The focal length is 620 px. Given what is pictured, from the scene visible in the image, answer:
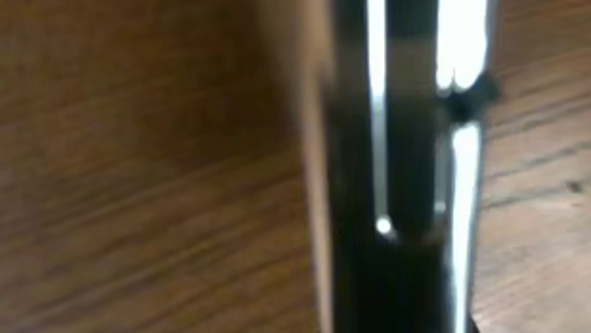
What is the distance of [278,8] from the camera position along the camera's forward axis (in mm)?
121

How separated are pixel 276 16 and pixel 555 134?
81 millimetres

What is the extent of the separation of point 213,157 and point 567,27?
92 mm

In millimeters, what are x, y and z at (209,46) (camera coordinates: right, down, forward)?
(-15, -22, 118)

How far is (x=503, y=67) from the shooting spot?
142mm

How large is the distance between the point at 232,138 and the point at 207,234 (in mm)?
19

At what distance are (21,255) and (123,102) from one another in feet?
0.10

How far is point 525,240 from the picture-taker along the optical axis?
157 millimetres

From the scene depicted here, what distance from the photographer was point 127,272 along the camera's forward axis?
0.12m

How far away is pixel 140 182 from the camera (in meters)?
0.12

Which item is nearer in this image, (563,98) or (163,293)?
(163,293)

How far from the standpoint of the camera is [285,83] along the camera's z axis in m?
0.12

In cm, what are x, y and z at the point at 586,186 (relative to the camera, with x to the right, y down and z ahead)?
(7.9, 0.6, 16.1)

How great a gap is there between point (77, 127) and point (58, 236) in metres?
0.02

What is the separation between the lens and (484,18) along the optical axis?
0.14m

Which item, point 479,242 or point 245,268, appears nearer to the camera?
point 245,268

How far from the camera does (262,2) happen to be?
0.391 ft

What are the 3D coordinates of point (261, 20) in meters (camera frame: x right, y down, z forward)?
(-0.006, -0.028, 0.120)

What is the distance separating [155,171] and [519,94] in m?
0.09

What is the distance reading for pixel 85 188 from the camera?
11.8 centimetres
